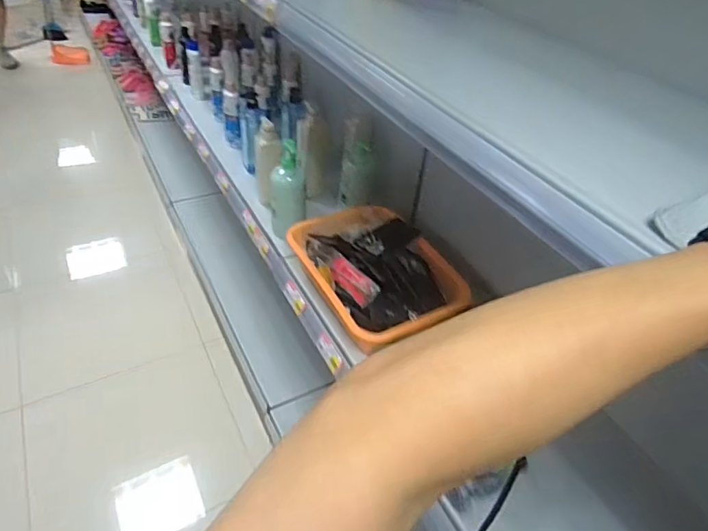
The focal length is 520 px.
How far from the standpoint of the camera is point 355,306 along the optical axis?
1097 millimetres

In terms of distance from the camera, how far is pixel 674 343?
0.806ft

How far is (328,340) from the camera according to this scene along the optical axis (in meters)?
1.101

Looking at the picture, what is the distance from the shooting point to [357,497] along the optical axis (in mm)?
216

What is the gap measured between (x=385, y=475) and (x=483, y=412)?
0.049 metres

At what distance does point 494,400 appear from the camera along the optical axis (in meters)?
0.229

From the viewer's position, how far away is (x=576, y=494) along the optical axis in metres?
0.858

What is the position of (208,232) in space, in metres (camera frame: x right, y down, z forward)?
(-0.615, -0.145, 2.181)

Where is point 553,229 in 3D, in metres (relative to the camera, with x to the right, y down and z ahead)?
(0.180, -0.033, 0.463)

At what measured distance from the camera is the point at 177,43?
6.635 feet

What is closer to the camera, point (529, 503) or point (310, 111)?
point (529, 503)

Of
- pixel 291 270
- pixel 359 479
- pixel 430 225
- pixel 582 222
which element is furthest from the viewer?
pixel 430 225

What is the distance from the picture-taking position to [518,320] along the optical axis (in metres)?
0.245

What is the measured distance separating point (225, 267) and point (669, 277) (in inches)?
75.43

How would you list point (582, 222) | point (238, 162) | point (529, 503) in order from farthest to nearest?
point (238, 162) > point (529, 503) > point (582, 222)

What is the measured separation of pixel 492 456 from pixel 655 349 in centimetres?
9.3

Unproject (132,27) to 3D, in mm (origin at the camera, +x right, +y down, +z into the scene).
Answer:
(-1088, -1173, 2442)

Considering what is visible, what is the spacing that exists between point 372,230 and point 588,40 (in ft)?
2.060

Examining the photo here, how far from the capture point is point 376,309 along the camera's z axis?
1.076 m

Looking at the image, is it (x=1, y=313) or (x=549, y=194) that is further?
(x=1, y=313)

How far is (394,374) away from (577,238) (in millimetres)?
281

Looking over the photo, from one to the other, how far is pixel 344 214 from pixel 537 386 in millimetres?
1064

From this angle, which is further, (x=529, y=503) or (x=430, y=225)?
(x=430, y=225)
